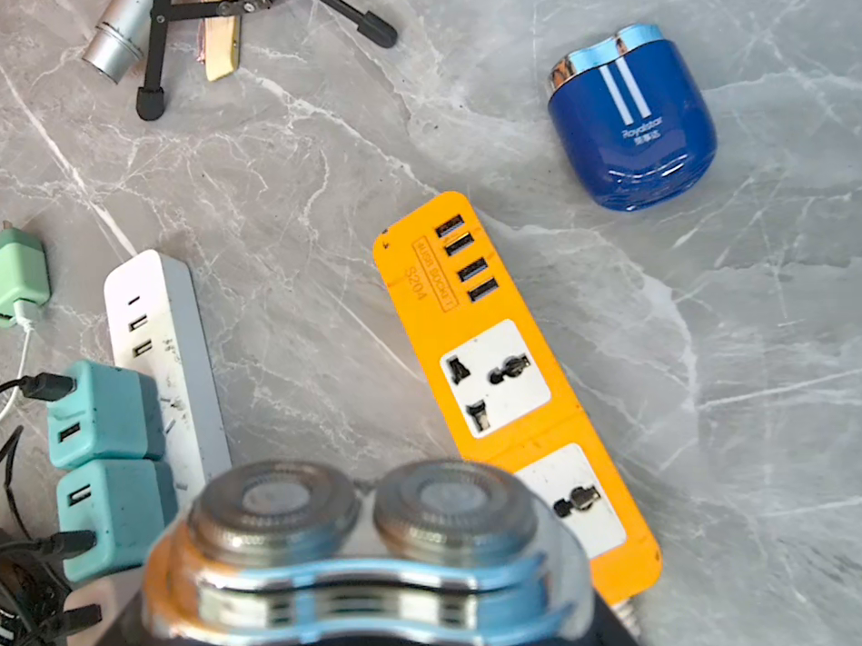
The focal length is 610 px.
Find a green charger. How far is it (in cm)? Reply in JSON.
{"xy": [5, 280], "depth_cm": 37.6}
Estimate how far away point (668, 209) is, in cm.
26.4
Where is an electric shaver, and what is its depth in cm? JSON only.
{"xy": [363, 576], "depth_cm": 6.4}
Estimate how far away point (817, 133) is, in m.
0.250
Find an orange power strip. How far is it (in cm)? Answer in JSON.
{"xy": [513, 388], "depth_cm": 23.6}
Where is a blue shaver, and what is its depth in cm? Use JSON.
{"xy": [631, 134], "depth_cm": 24.6}
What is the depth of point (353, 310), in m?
0.307
